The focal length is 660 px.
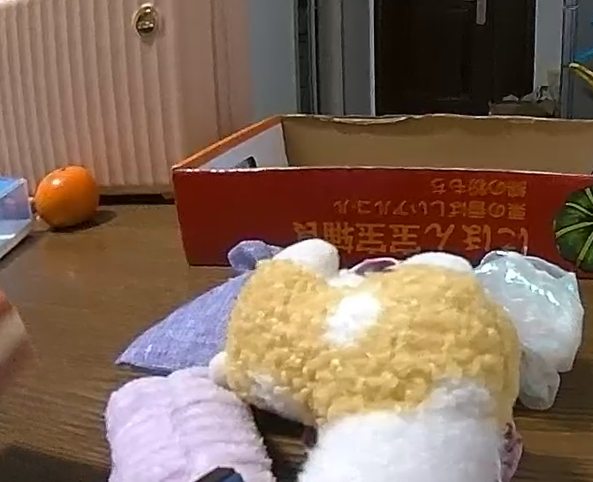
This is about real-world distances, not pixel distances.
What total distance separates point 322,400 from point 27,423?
0.18 m

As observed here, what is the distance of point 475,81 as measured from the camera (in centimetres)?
458.5

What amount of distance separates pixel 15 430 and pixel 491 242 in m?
0.29

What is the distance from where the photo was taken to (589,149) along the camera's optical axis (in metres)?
0.56

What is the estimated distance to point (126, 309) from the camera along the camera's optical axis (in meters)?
0.41

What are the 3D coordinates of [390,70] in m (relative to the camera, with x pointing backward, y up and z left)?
(-4.777, 1.276, -0.653)

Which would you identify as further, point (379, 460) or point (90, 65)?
point (90, 65)

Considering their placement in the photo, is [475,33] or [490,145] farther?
[475,33]

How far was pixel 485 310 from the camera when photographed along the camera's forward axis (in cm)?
17.5

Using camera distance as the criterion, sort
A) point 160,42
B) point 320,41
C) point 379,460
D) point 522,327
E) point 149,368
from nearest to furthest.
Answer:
point 379,460, point 522,327, point 149,368, point 160,42, point 320,41

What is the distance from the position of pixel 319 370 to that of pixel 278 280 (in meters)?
0.04

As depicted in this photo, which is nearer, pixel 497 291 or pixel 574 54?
pixel 497 291

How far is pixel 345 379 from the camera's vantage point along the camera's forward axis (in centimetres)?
17.9

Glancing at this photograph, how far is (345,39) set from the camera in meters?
4.21

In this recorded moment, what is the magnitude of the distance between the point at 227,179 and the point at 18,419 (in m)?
0.21

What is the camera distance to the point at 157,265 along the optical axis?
1.567 ft

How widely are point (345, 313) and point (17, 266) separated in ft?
1.35

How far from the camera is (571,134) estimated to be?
1.840 ft

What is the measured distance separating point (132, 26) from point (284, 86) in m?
2.94

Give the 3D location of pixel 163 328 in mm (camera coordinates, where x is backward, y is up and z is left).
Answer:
(-290, -37, 60)

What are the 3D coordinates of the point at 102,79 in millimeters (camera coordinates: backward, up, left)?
(-612, 158, 195)

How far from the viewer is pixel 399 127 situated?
0.61 meters

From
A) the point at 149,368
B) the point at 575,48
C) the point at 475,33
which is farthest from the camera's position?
the point at 475,33
